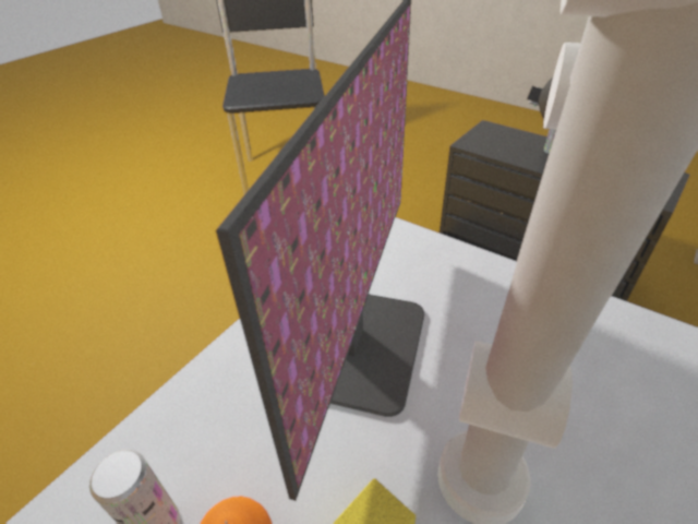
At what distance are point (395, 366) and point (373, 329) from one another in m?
0.078

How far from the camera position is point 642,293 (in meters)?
1.696

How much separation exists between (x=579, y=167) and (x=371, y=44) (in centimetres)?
32.9

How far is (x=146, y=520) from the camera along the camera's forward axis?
0.475 metres

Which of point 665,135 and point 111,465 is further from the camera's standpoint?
point 111,465

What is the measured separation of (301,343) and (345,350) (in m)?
0.193

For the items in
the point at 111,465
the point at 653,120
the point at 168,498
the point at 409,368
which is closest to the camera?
the point at 653,120

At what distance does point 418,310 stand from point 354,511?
341 mm

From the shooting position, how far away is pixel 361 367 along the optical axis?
0.686m

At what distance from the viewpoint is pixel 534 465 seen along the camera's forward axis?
1.899 ft

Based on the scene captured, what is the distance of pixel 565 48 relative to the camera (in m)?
0.421

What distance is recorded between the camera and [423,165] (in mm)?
2442

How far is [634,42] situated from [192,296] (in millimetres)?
1740

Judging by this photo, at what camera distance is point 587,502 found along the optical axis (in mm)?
544

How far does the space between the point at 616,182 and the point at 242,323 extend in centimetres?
21.9

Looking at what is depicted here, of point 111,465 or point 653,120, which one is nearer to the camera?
point 653,120

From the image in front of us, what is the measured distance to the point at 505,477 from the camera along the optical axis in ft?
1.625

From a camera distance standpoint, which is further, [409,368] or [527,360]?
[409,368]

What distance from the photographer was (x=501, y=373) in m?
0.378

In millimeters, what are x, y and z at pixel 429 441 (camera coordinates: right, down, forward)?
(105, 235, 607)

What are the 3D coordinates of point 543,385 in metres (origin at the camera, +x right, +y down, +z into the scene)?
(0.153, 0.097, 0.363)

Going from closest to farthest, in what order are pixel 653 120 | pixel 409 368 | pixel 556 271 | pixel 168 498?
pixel 653 120, pixel 556 271, pixel 168 498, pixel 409 368

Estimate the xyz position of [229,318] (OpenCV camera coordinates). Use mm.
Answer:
(-429, 202, 1661)
